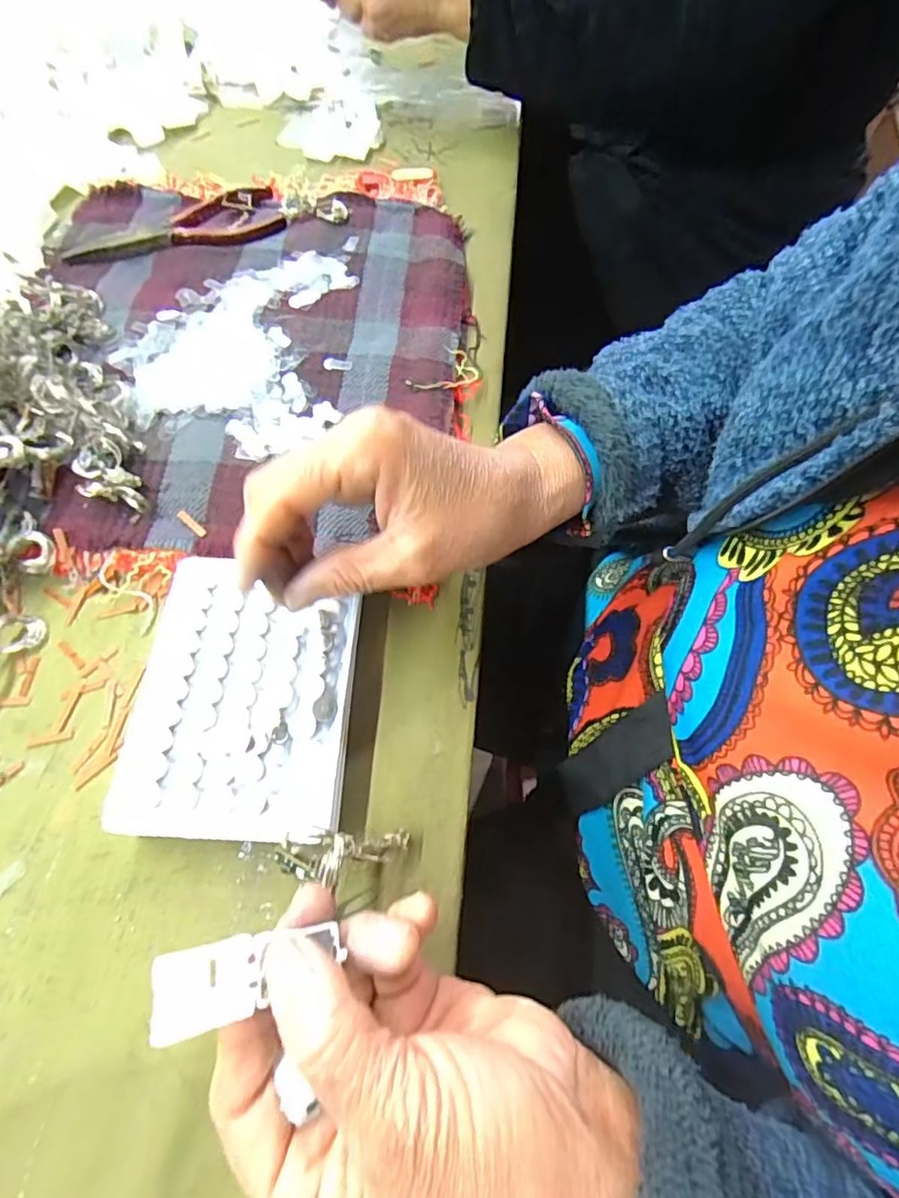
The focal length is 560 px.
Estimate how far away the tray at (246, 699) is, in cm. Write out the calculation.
Opposite edges: (230, 558), (230, 841)
Real span across the line of sight ≈ 13.4 cm
Span in pixels = 841 - 558 = 283 px
Depth = focal length × real span / span in pixels = 560 × 13.4 / 283 = 26.5 cm
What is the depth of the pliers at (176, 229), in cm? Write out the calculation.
Opposite edges: (62, 248), (288, 220)
Real span across the line of sight ≈ 16.6 cm
Span in pixels = √((288 - 62)² + (248 - 220)²) = 228 px
Depth = focal length × real span / span in pixels = 560 × 16.6 / 228 = 40.8 cm
